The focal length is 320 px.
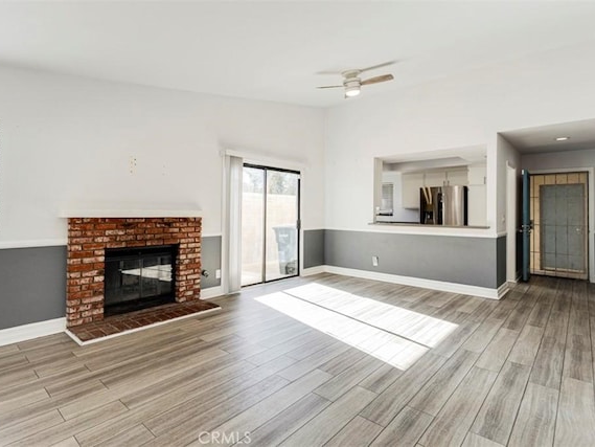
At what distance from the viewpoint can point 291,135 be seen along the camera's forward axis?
581 cm

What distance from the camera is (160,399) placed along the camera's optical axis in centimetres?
213

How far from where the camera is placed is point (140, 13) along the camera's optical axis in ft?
8.27

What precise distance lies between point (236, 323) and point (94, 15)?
122 inches

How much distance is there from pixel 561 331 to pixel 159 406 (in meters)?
3.97

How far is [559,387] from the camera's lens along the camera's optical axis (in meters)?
2.38

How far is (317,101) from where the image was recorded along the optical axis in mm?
5682

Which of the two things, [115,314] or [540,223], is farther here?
[540,223]

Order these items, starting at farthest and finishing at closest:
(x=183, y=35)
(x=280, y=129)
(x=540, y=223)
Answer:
1. (x=540, y=223)
2. (x=280, y=129)
3. (x=183, y=35)

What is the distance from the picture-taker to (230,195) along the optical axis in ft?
15.6

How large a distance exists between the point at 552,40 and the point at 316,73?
2799 mm

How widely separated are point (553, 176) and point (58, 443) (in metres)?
8.37

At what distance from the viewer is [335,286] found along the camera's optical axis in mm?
5406

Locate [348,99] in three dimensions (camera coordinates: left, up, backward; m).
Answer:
(-0.94, 2.29, -5.99)

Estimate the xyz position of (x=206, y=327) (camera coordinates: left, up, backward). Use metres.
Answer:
(0.99, -1.12, -3.45)

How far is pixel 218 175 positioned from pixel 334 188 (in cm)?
262

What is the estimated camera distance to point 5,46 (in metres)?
2.69

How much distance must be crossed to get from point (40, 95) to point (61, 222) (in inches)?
51.0

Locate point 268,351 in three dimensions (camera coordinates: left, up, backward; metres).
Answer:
(0.27, -1.16, -2.92)

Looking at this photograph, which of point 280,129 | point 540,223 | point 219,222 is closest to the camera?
point 219,222

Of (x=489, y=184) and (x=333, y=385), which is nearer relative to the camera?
(x=333, y=385)

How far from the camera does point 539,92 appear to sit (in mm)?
4375
